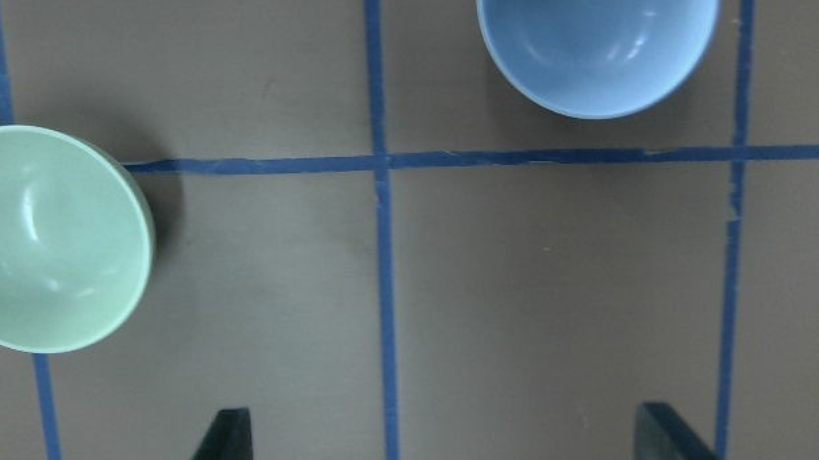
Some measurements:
Is the green bowl located at (54, 233) left or right of the gripper, and by how much? In centimeters, please.
left 23.2 cm
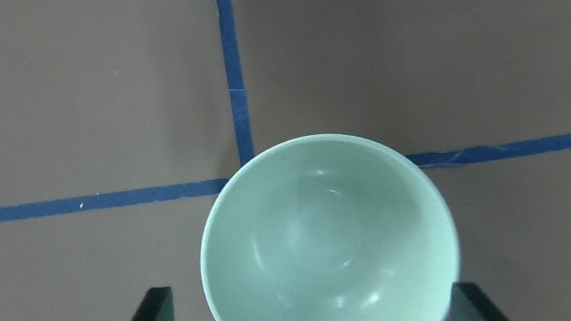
Is the green bowl located at (331, 243) left or right of the gripper, and by how much? In centimeters, please.
right 2.2 cm
